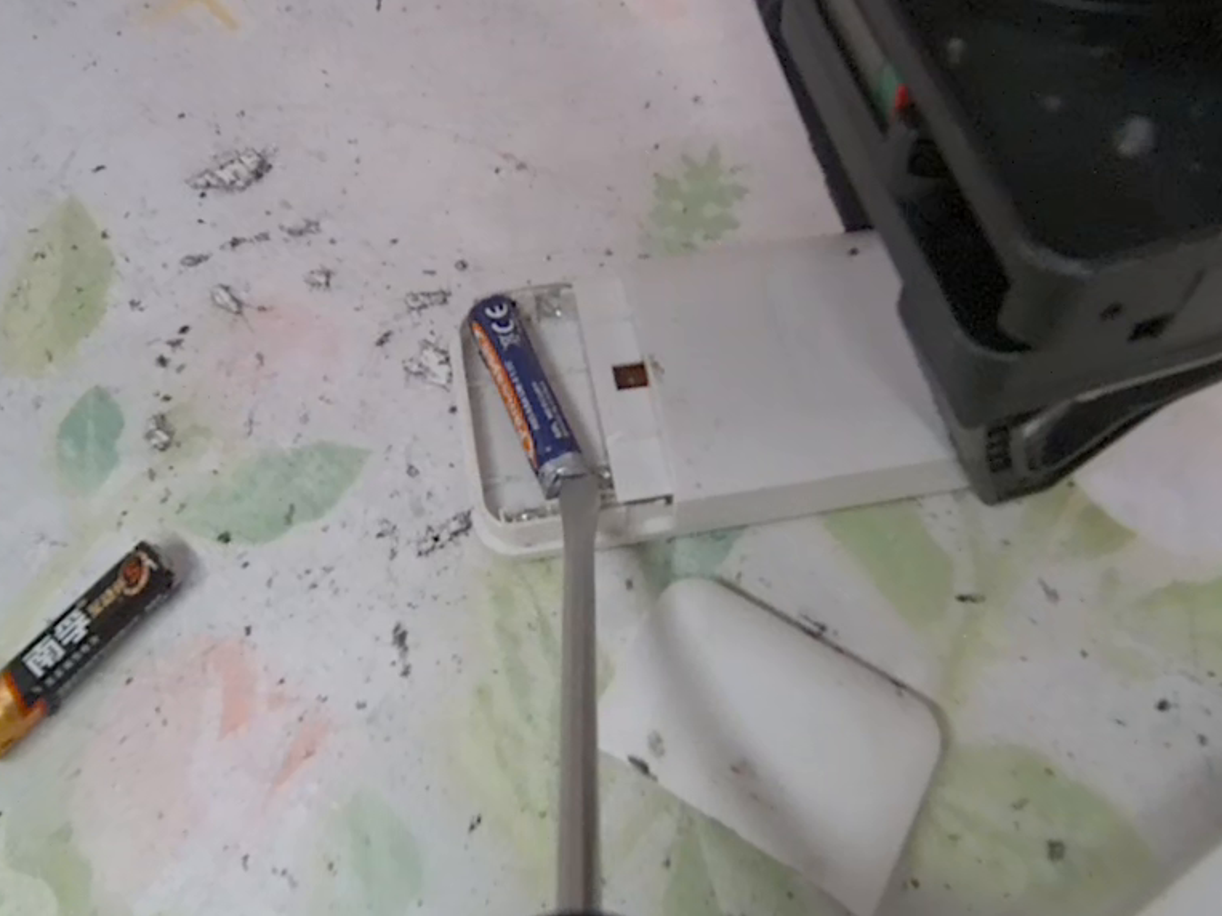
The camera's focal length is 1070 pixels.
> Would choosing the black battery near (x=66, y=650) be an error if the request was for whichever of the black battery near (x=66, y=650) and the white remote control is further left in the image?
no
> Of the two ends of the x-interval covering the white remote control and the black battery near (x=66, y=650), which, right or left, is set by the white remote control?
right
